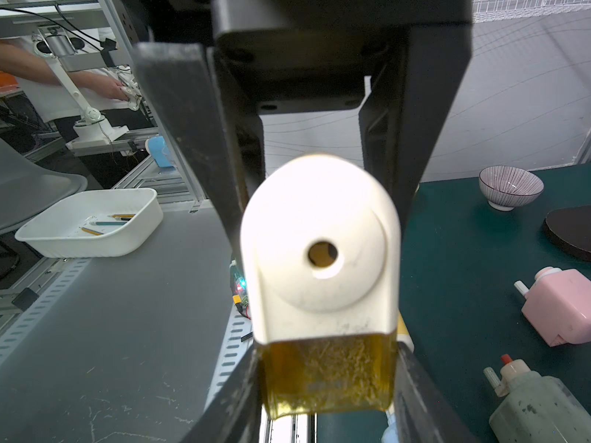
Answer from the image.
depth of the point at 446,388:
290 millimetres
nearest to cam (the point at 79,267|the point at 369,364):
The point at 369,364
measured distance the point at 369,364 to the point at 329,366:
13 millimetres
sensor-to-point at 329,366 distance:
82 millimetres
depth of the point at 192,375:
357 millimetres
farther one between the point at 489,147 and the point at 450,277:
The point at 489,147
